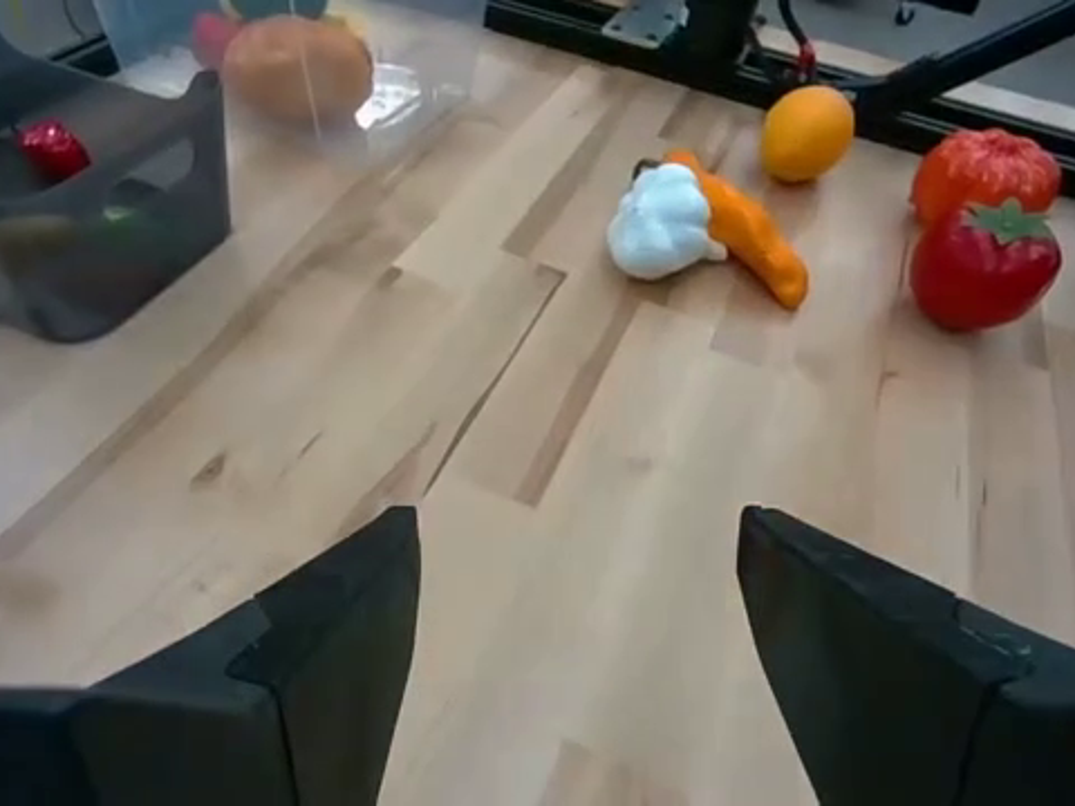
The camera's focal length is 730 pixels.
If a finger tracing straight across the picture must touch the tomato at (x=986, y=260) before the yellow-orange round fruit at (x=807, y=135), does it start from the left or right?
right
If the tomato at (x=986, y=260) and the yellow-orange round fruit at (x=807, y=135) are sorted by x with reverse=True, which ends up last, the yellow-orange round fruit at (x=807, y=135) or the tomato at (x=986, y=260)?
the yellow-orange round fruit
